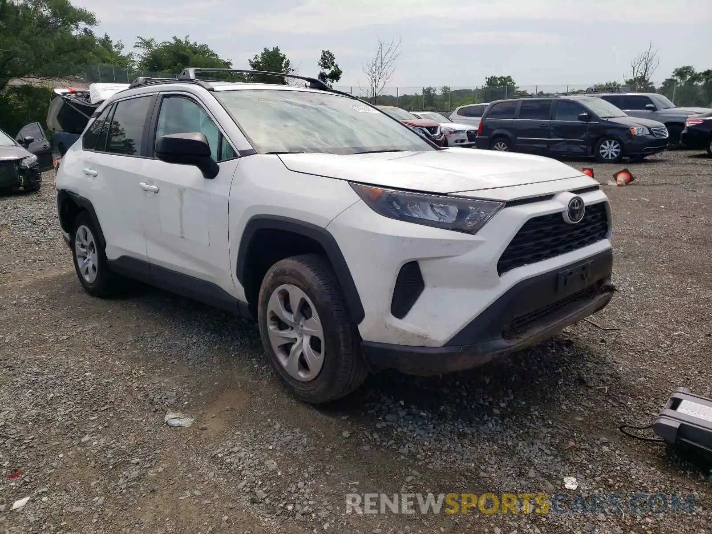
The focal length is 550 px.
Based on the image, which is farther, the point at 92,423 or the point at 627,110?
the point at 627,110

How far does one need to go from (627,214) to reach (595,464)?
619 cm

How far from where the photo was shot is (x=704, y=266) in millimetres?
5211

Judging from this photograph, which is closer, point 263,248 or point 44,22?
point 263,248

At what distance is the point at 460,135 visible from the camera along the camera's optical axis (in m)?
17.4

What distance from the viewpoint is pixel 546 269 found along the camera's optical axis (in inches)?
100.0

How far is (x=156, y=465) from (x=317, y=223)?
1.35 metres

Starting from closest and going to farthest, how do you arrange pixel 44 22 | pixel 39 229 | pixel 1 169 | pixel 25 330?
pixel 25 330 → pixel 39 229 → pixel 1 169 → pixel 44 22

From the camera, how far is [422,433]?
8.92ft

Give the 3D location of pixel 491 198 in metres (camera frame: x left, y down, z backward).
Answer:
(-0.59, -0.30, -2.40)

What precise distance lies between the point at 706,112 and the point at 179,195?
1703 cm

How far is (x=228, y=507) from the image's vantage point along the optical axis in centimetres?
227

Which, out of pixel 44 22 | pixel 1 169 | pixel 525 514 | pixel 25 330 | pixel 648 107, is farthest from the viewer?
pixel 44 22

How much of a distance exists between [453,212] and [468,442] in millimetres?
1119

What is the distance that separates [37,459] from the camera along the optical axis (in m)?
2.60

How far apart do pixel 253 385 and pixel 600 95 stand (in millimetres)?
18267

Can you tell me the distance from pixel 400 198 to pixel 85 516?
1865mm

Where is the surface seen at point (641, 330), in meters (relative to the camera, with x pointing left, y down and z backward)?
(-1.99, 0.45, -3.83)

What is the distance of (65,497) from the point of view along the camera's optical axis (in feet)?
7.73

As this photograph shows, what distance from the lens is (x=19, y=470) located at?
8.30ft

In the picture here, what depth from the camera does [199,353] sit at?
367cm

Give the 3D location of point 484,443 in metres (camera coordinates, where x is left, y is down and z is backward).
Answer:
(-0.62, 0.85, -2.63)

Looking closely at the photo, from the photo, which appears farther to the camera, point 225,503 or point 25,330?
point 25,330
